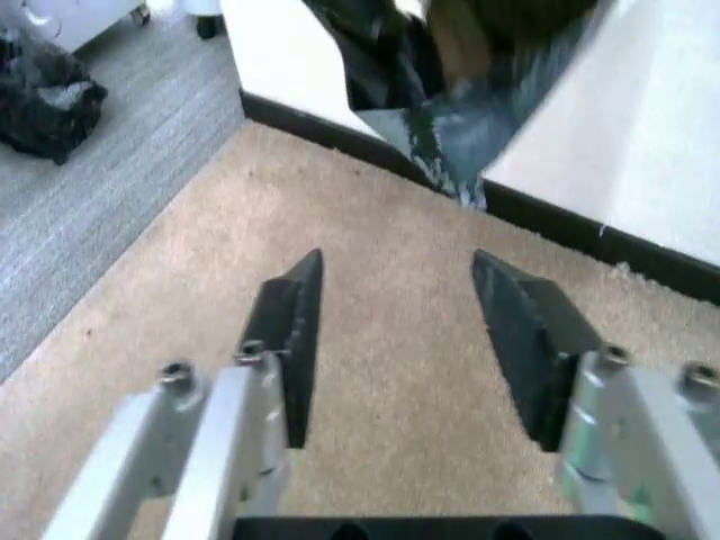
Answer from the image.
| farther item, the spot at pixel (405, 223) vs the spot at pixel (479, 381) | spot at pixel (405, 223) |
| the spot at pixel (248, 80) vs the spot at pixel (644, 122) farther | spot at pixel (248, 80) |
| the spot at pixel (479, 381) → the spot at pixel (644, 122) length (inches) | 13 |
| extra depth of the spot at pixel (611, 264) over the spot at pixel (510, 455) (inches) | 5 |
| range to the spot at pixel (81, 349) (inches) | 24 |
